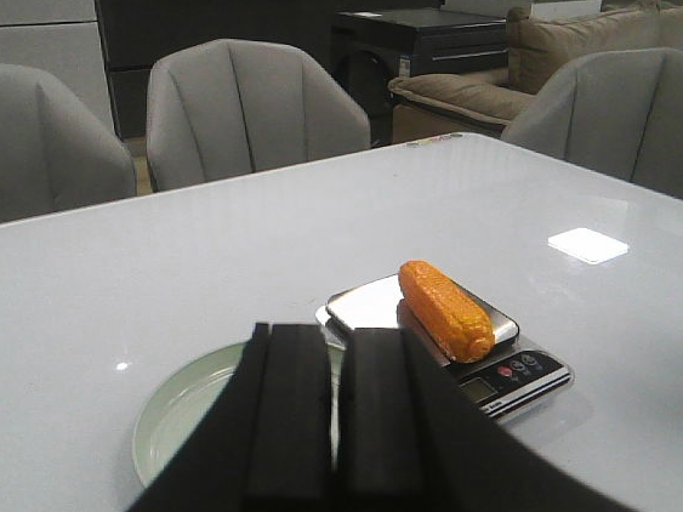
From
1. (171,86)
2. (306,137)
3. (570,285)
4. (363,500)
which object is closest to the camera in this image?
(363,500)

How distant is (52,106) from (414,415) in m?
1.125

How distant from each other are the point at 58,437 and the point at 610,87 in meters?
1.143

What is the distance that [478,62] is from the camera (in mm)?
2217

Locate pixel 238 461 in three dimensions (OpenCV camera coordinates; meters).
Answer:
(-0.013, 0.026, 0.077)

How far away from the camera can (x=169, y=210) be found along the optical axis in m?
0.857

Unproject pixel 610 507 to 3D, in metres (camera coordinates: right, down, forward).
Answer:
(0.030, 0.028, 0.068)

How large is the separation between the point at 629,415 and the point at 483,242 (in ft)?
1.038

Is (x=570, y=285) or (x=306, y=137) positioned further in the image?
(x=306, y=137)

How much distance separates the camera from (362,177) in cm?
97.7

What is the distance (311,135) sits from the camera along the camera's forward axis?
4.281ft

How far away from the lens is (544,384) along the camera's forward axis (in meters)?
0.495

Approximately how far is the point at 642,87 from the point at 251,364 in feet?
4.255

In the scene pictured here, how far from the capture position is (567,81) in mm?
1180

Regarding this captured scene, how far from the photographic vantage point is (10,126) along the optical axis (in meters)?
1.030

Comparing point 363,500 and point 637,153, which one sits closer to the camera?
point 363,500

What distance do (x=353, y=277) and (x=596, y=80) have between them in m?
0.788

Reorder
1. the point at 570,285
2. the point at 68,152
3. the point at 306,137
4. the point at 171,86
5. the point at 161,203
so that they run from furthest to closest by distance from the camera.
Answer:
1. the point at 306,137
2. the point at 171,86
3. the point at 68,152
4. the point at 161,203
5. the point at 570,285

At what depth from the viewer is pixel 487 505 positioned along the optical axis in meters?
0.067

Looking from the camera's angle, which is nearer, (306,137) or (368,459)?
(368,459)

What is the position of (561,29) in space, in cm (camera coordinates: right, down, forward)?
(74.5, -76.9, 201.1)

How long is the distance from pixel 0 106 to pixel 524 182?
2.944 ft

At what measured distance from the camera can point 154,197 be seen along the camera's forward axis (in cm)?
90.2
